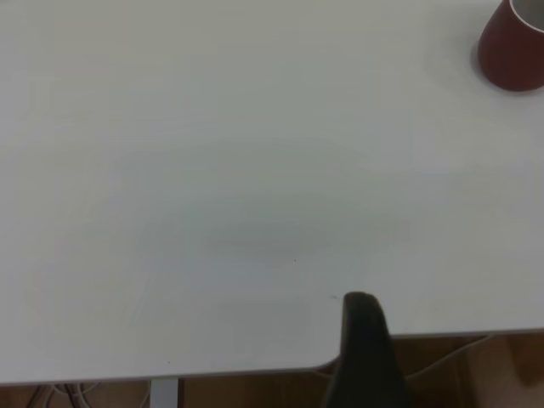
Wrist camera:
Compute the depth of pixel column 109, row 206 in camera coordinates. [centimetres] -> It's roughly 50.4 cm from the lens.
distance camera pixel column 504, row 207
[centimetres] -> I'd say 50.8 cm.
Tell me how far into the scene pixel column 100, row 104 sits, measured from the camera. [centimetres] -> 55.3 cm.
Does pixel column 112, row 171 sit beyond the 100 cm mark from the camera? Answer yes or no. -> No
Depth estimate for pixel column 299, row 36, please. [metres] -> The depth is 0.595 m.
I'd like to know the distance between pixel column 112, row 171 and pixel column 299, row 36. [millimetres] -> Roughly 258 mm in a straight line.
